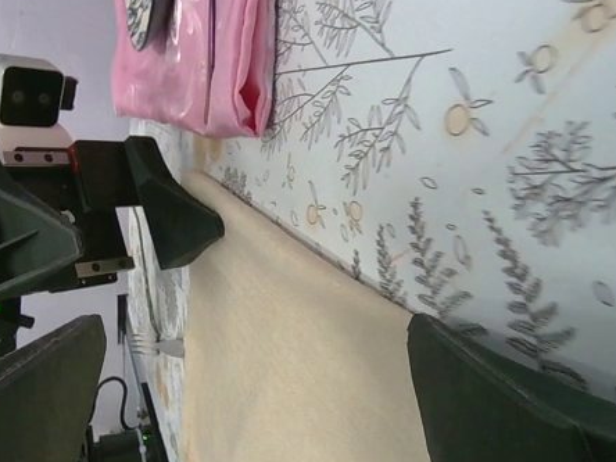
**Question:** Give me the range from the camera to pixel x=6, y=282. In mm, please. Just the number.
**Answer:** 279

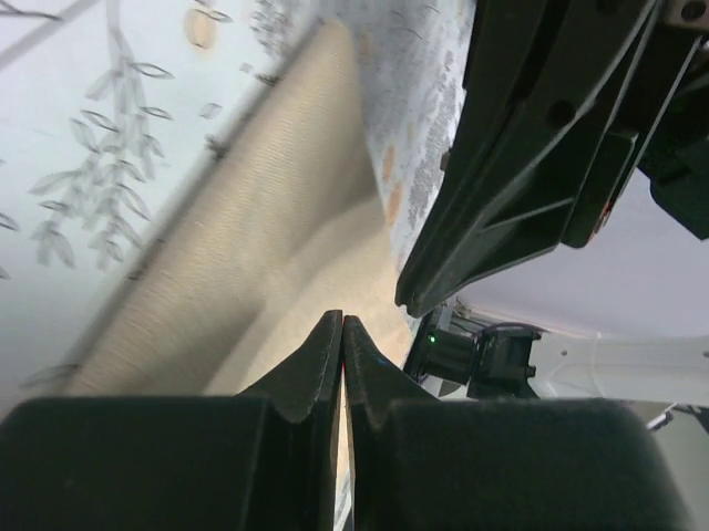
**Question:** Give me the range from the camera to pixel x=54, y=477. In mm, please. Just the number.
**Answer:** 29

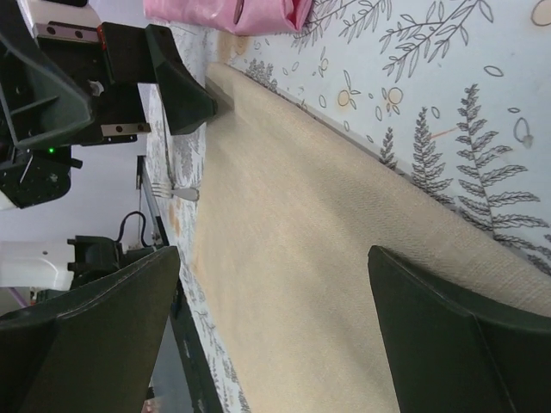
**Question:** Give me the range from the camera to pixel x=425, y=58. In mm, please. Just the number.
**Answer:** 130

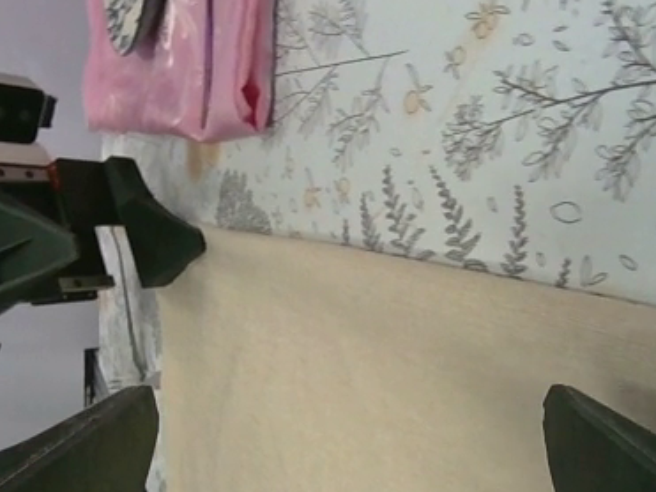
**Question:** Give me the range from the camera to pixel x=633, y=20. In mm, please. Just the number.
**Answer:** 163

